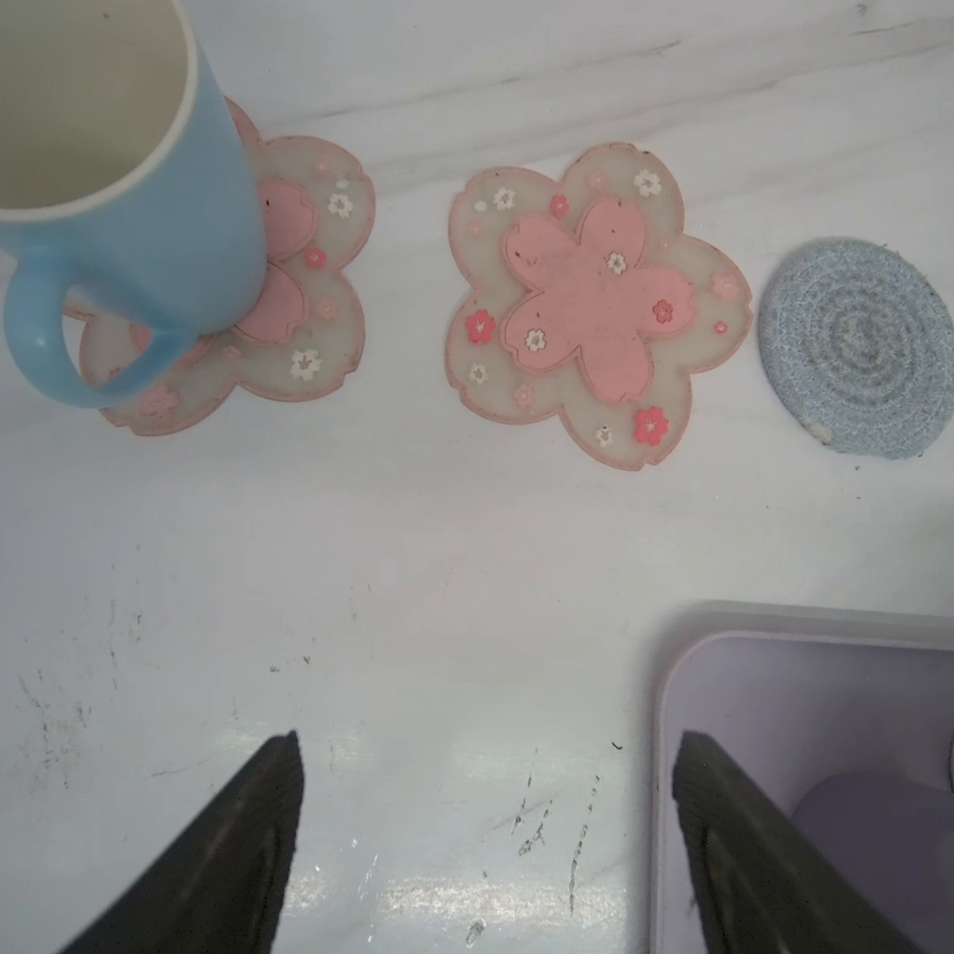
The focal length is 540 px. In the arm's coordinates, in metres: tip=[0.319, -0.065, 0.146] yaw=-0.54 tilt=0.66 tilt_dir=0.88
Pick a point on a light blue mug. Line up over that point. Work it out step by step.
Light blue mug: pixel (91, 207)
Where the gripper would land: (454, 652)
Error right in the image ≈ -0.098 m
Error up in the image ≈ 0.116 m
Image right, in the arm's axes = (cos(yaw), sin(yaw)) = (cos(-0.54), sin(-0.54)) = (0.858, -0.514)
Image up, in the arm's axes = (-sin(yaw), cos(yaw)) = (0.514, 0.858)
Move = error right × image right + error up × image up = -0.098 × (0.858, -0.514) + 0.116 × (0.514, 0.858) = (-0.024, 0.150) m
Goal = tip + move = (0.319, -0.065) + (-0.024, 0.150) = (0.295, 0.085) m
Distance to move = √((-0.024)² + 0.150²) = 0.152 m
Lined up to begin with (within 0.02 m)? 0.152 ≥ 0.02, so no
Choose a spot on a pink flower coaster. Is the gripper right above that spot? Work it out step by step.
Pink flower coaster: pixel (314, 331)
Where the gripper would land: (454, 652)
Error right in the image ≈ -0.065 m
Error up in the image ≈ 0.132 m
Image right, in the arm's axes = (cos(yaw), sin(yaw)) = (cos(-0.54), sin(-0.54)) = (0.858, -0.514)
Image up, in the arm's axes = (-sin(yaw), cos(yaw)) = (0.514, 0.858)
Move = error right × image right + error up × image up = -0.065 × (0.858, -0.514) + 0.132 × (0.514, 0.858) = (0.012, 0.147) m
Goal = tip + move = (0.319, -0.065) + (0.012, 0.147) = (0.331, 0.082) m
Distance to move = √(0.012² + 0.147²) = 0.147 m
Lined up (within 0.02 m)? 0.147 ≥ 0.02, so no
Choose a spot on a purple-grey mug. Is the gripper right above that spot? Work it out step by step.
Purple-grey mug: pixel (933, 843)
Where the gripper would land: (454, 652)
Error right in the image ≈ 0.156 m
Error up in the image ≈ -0.052 m
Image right, in the arm's axes = (cos(yaw), sin(yaw)) = (cos(-0.54), sin(-0.54)) = (0.858, -0.514)
Image up, in the arm's axes = (-sin(yaw), cos(yaw)) = (0.514, 0.858)
Move = error right × image right + error up × image up = 0.156 × (0.858, -0.514) + (-0.052) × (0.514, 0.858) = (0.107, -0.125) m
Goal = tip + move = (0.319, -0.065) + (0.107, -0.125) = (0.426, -0.190) m
Distance to move = √(0.107² + (-0.125)²) = 0.165 m
Lined up (within 0.02 m)? 0.165 ≥ 0.02, so no
